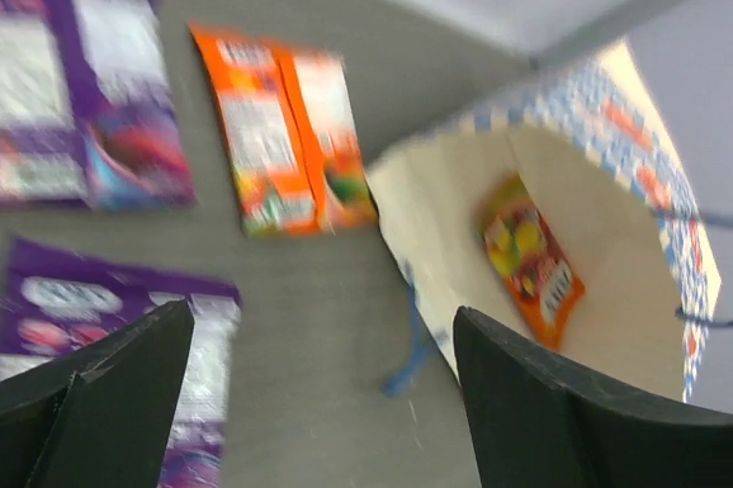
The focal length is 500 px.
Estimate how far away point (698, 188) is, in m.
0.625
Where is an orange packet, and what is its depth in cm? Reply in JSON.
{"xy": [264, 142], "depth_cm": 37.2}
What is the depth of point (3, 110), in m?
0.263
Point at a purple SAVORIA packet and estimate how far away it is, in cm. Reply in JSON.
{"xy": [66, 299], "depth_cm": 27.0}
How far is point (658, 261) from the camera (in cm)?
33.5
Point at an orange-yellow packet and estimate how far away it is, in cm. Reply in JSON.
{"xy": [525, 255], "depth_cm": 43.2}
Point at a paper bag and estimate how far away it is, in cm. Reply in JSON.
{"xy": [582, 134], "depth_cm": 34.4}
